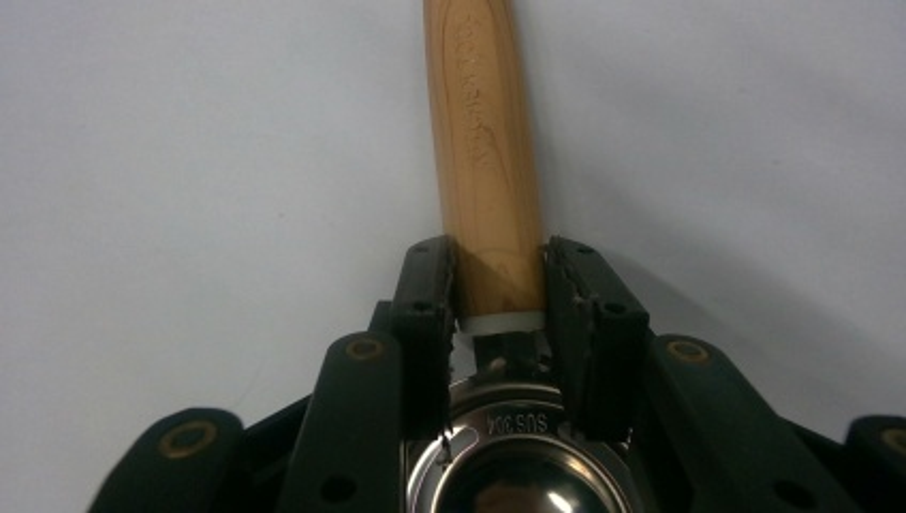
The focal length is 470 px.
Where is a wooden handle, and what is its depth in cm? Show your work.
Position in the image: (481, 137)
Opposite edges: (437, 161), (531, 150)
Size in pixels = √((531 − 437)² + (161 − 150)²) = 95 px
True size ≈ 2.0 cm
Distance = focal length × true size ÷ size in pixels = 470 × 2.0 ÷ 95 = 9.9 cm
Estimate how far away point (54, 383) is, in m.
0.134
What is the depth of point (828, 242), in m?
0.114
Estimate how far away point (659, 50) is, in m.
0.123
